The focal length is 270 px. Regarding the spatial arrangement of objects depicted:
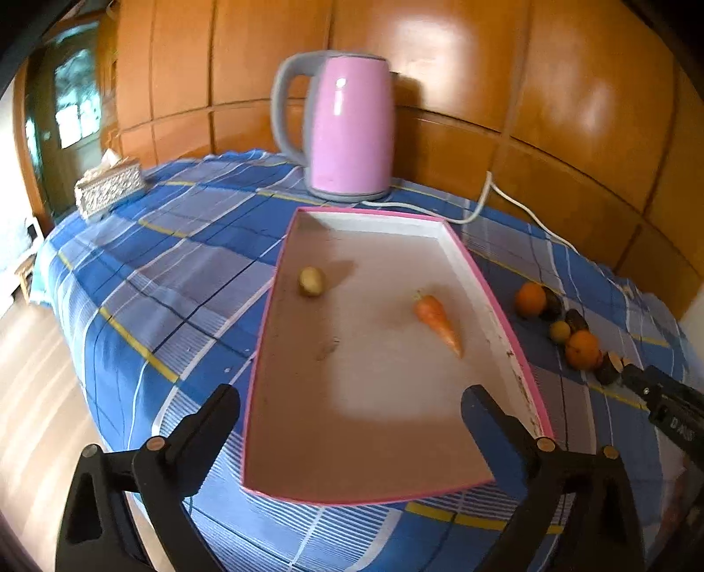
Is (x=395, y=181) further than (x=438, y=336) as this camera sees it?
Yes

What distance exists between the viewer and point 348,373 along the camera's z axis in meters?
0.184

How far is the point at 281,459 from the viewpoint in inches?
5.39

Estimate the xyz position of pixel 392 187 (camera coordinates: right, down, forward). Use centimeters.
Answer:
(7.8, -21.7, 45.3)

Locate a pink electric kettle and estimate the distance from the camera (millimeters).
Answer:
(348, 128), 316 millimeters

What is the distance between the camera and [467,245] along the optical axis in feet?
1.099

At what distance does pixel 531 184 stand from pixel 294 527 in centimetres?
61.0

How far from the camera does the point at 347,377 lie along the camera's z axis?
0.597 feet

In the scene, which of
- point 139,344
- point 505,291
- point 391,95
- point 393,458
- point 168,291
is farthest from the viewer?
point 391,95

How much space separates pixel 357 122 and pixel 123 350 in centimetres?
38.5

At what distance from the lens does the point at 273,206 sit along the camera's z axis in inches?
14.77

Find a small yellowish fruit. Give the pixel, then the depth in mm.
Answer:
(311, 280), 223 mm

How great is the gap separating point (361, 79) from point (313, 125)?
3.88 inches

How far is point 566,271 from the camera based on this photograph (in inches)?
13.50

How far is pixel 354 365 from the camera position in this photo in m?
0.189

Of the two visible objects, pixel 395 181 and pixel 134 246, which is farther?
pixel 395 181

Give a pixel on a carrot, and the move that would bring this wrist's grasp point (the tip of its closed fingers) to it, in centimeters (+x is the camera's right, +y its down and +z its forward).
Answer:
(438, 319), offset (7.2, -2.4, 7.9)

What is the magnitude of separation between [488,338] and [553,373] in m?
0.085

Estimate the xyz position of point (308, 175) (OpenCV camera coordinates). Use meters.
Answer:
(-0.065, -0.207, 0.389)

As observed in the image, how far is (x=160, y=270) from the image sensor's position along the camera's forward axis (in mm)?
253

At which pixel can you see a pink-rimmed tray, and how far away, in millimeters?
(481, 284), 231 millimeters

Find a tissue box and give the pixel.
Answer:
[108,185]
